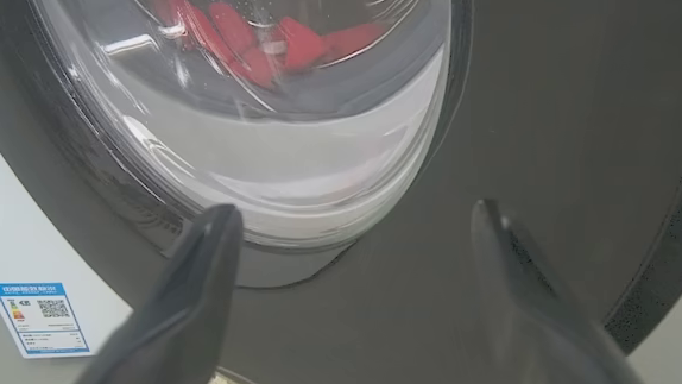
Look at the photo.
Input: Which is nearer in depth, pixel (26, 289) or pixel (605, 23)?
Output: pixel (605, 23)
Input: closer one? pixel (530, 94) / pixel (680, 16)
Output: pixel (680, 16)
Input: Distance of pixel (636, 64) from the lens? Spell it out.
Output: fifteen centimetres
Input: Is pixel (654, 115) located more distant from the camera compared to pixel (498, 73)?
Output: nope
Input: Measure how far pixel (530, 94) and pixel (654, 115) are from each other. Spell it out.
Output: four centimetres
